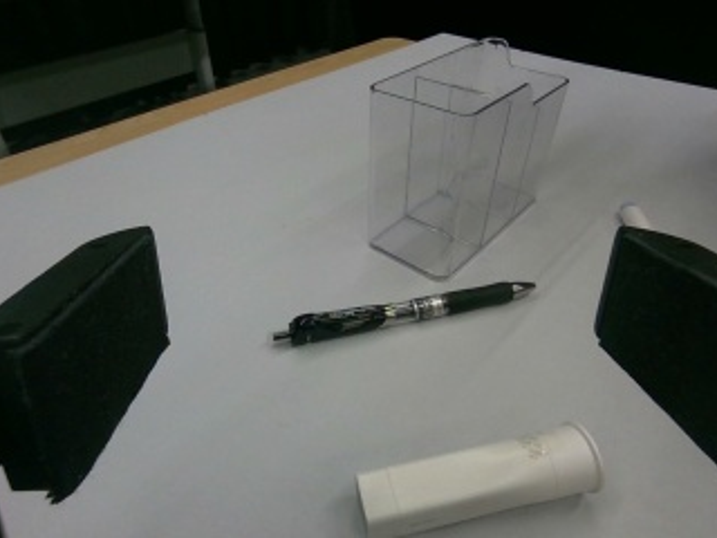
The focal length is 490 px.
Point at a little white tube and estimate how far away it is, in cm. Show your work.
Position in the image: (426, 494)
Edge pixels: (364, 508), (598, 453)
Size in the image = sqrt((598 - 364)^2 + (508 - 453)^2) = 240 px
Actual size: about 8.8 cm
Depth = focal length * actual size / size in the image = 490 * 8.8 / 240 = 18.0 cm
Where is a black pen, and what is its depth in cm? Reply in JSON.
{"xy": [314, 328], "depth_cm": 24.7}
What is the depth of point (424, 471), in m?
0.178
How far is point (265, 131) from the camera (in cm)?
45.7
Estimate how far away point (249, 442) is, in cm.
21.1
